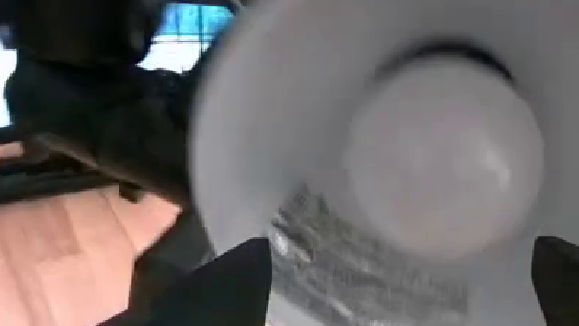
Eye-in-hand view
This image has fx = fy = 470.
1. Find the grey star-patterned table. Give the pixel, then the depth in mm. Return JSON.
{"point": null, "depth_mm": null}
